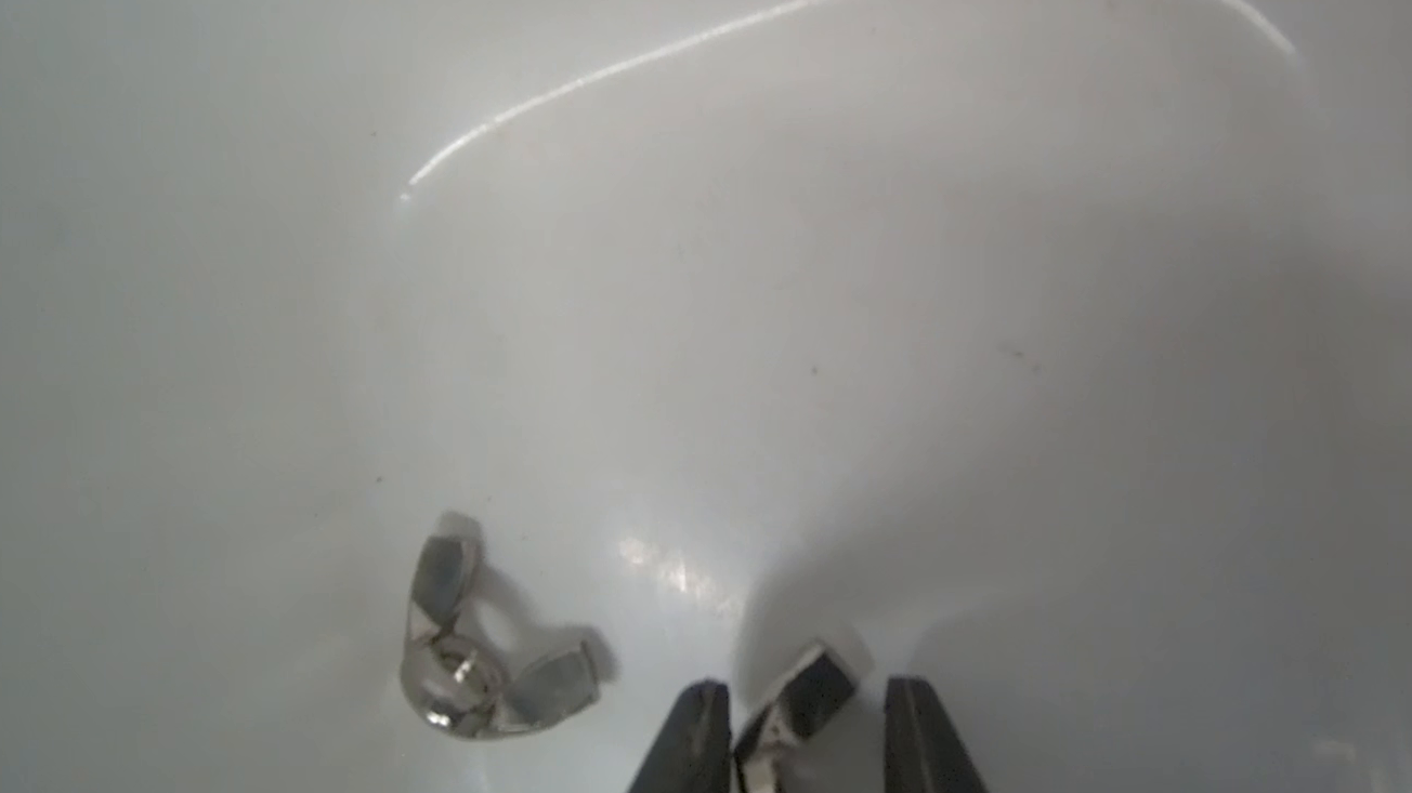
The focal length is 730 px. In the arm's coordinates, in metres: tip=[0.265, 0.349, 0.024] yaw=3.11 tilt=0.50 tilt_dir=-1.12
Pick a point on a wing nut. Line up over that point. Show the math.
Wing nut: at (796, 727)
Where the gripper would land: (821, 716)
Offset right in the image ≈ -0.003 m
Offset up in the image ≈ -0.001 m
Image right, in the arm's axes = (cos(yaw), sin(yaw)) = (cos(3.11), sin(3.11)) = (-1.000, 0.032)
Image up, in the arm's axes = (-sin(yaw), cos(yaw)) = (-0.032, -1.000)
Move = offset right × image right + offset up × image up = -0.003 × (-1.000, 0.032) + (-0.001) × (-0.032, -1.000) = (0.003, 0.001) m
New position = tip + move = (0.265, 0.349) + (0.003, 0.001) = (0.268, 0.350) m
Length of the move = √(0.003² + 0.001²) = 0.003 m
Lined up before the move (within 0.02 m)? 0.003 < 0.02, so yes
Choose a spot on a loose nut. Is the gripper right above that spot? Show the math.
Loose nut: at (480, 659)
Where the gripper would land: (821, 716)
Offset right in the image ≈ -0.055 m
Offset up in the image ≈ -0.001 m
Image right, in the arm's axes = (cos(yaw), sin(yaw)) = (cos(3.11), sin(3.11)) = (-1.000, 0.032)
Image up, in the arm's axes = (-sin(yaw), cos(yaw)) = (-0.032, -1.000)
Move = offset right × image right + offset up × image up = -0.055 × (-1.000, 0.032) + (-0.001) × (-0.032, -1.000) = (0.055, -0.001) m
New position = tip + move = (0.265, 0.349) + (0.055, -0.001) = (0.320, 0.348) m
Length of the move = √(0.055² + (-0.001)²) = 0.055 m
Lined up (within 0.02 m)? 0.055 ≥ 0.02, so no
